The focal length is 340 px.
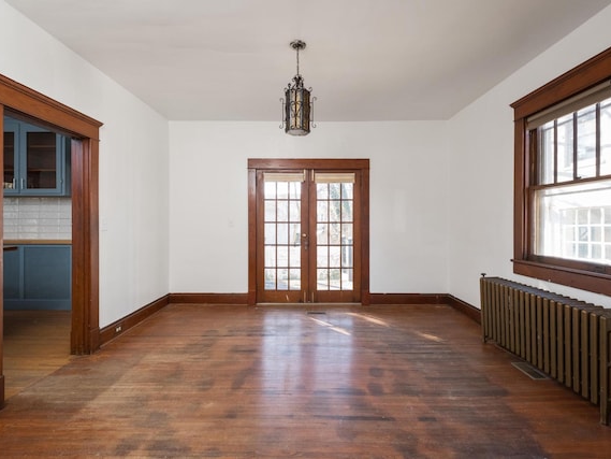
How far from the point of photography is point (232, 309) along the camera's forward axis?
210 inches

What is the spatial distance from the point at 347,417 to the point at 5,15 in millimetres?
3838

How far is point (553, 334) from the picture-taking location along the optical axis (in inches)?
107

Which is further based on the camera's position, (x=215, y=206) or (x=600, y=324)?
(x=215, y=206)

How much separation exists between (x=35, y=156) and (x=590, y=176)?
22.2 ft

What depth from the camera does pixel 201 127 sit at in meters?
5.57

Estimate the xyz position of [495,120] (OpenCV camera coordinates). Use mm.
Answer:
(2352, -1344, 4180)

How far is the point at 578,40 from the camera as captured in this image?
9.48 ft

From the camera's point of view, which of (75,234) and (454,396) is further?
(75,234)

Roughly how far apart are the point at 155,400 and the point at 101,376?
76 cm

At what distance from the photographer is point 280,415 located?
2.36 m

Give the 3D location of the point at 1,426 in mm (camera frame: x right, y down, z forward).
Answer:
(-2023, 1307, 2241)

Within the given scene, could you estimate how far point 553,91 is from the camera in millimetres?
3170

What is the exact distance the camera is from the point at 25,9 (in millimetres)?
2582

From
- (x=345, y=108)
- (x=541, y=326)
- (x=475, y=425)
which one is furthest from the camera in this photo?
(x=345, y=108)

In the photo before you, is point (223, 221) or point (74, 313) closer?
point (74, 313)

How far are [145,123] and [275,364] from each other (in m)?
3.73

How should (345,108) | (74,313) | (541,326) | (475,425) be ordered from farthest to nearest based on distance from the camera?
(345,108) > (74,313) > (541,326) > (475,425)

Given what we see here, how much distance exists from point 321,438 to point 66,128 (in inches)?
134

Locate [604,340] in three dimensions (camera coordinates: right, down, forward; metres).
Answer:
(2.00, 0.74, 2.26)

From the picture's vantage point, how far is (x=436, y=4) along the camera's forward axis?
2.53 metres

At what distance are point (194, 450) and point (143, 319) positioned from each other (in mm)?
3069

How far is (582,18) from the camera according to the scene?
108 inches
